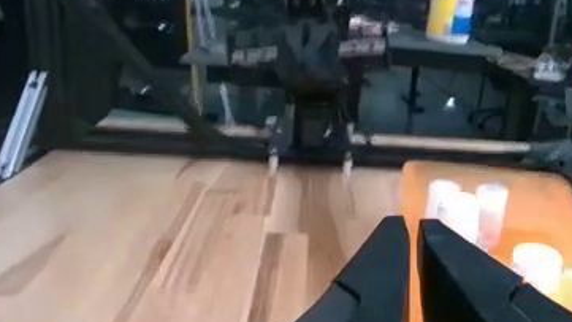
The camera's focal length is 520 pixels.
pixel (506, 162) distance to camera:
0.802 meters
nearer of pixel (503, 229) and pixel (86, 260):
pixel (86, 260)
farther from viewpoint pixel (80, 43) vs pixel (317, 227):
pixel (80, 43)
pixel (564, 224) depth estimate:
0.513 meters
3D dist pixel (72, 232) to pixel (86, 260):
0.062 meters
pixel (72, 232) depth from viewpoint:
0.548 meters
